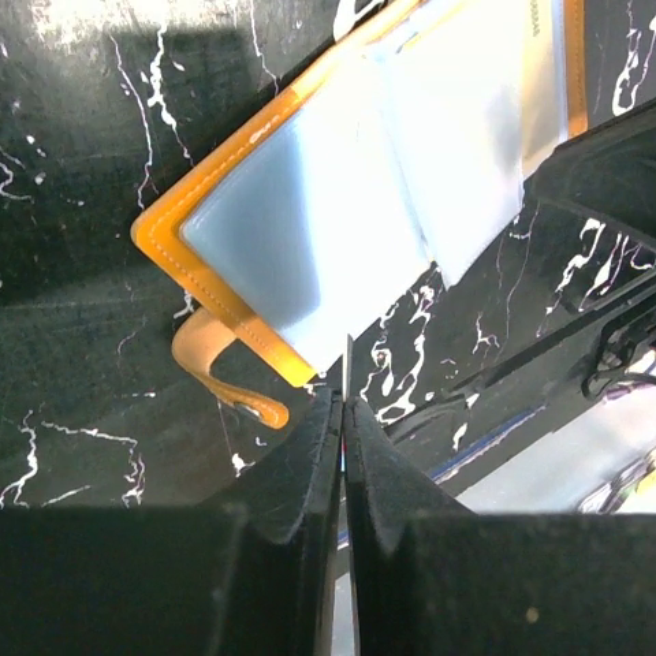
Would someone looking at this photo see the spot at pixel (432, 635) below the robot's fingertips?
Yes.
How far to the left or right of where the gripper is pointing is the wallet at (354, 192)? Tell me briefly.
0.004 m right.
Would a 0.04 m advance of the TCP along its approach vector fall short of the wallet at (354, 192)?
yes
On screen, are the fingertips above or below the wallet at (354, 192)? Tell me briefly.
The fingertips appear below the wallet at (354, 192) in the photo.
